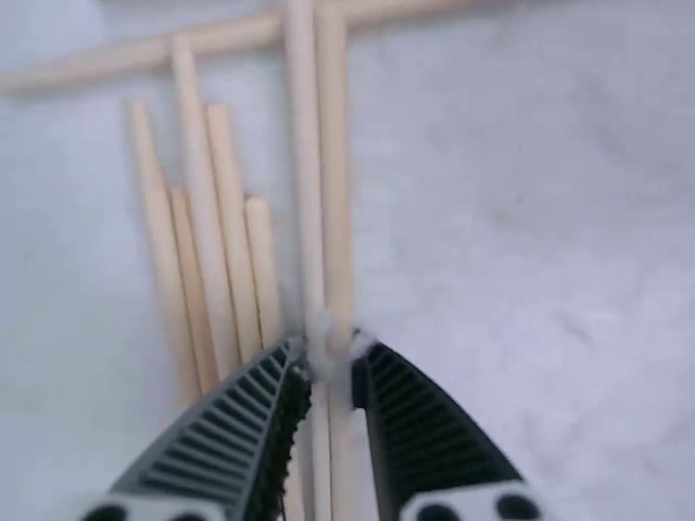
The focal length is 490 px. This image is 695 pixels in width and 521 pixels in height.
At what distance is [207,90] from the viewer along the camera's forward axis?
12.6cm

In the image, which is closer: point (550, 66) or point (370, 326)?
point (550, 66)

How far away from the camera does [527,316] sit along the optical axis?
0.118 metres

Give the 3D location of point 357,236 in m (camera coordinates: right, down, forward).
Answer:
(0.002, -0.006, 0.117)

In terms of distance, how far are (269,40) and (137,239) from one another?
0.058 metres

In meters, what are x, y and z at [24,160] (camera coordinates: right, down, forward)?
(-0.070, -0.022, 0.106)

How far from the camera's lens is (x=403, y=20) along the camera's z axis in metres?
0.094

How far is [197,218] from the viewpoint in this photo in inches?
5.27

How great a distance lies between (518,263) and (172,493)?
3.55 inches

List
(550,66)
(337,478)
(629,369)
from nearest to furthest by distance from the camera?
(550,66)
(629,369)
(337,478)

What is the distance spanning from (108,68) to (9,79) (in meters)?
0.019

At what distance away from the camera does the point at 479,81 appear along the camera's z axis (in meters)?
0.098

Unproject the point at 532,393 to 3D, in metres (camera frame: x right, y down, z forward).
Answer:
(0.047, 0.034, 0.126)

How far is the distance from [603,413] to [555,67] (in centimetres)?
8.7

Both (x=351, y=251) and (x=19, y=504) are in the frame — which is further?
(x=19, y=504)

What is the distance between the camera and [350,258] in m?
0.126

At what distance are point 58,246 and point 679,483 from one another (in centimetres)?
17.3

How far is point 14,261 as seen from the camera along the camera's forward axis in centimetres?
11.5

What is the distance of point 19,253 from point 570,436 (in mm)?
145

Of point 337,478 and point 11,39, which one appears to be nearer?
point 11,39

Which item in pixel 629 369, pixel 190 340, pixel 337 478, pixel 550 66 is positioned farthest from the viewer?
pixel 337 478

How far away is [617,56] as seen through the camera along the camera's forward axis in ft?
0.314

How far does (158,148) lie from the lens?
11.2 cm
